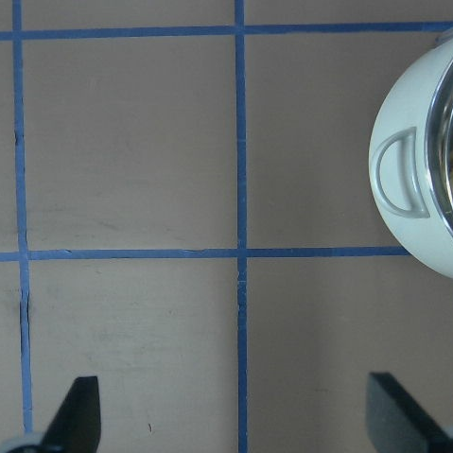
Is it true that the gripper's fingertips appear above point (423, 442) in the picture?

yes

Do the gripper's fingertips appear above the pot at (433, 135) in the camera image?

no

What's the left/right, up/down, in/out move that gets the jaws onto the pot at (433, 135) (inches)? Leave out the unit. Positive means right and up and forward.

(6.6, 4.3, 7.1)

